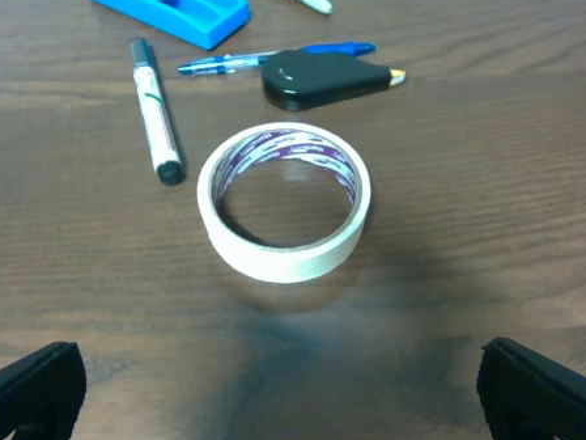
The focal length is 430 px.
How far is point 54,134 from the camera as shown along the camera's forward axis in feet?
0.893

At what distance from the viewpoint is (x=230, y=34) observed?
330 mm

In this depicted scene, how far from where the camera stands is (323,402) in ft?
0.608

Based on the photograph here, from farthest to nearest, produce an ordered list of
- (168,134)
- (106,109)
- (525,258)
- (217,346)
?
(106,109) → (168,134) → (525,258) → (217,346)

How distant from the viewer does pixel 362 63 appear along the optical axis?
29.2 cm

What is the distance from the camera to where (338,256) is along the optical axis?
0.688 feet

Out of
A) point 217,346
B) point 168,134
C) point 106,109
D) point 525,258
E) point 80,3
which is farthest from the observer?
point 80,3

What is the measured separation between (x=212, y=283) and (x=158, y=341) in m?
0.038

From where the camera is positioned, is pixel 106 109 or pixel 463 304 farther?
pixel 106 109

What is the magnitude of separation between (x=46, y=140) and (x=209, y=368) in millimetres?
188

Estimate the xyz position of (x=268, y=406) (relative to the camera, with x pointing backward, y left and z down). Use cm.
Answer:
(-18.4, 1.1, 8.1)

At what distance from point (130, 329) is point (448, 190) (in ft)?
0.613

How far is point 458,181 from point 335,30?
0.528ft

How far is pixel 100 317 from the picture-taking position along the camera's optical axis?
20.5 cm

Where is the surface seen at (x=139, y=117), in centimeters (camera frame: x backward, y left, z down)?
(-28.1, 10.4, -6.9)

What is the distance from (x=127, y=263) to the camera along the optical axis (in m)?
0.222

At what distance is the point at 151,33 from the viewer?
1.089 feet

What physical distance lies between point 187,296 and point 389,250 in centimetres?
10.7

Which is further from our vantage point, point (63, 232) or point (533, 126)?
point (533, 126)

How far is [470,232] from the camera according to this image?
232mm

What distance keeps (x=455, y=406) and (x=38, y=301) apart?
0.670 ft

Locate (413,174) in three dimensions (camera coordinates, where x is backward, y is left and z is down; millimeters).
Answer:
(-253, -71, -27)

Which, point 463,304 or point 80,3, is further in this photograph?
point 80,3
